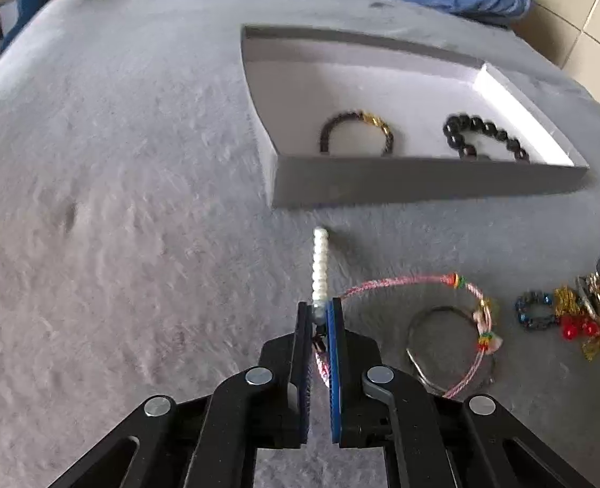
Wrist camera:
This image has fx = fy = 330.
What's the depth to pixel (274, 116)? 22cm, roughly.
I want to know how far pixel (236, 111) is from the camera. Maybe 22cm.
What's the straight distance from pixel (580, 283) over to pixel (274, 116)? roughly 24cm
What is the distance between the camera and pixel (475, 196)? Close to 20cm.
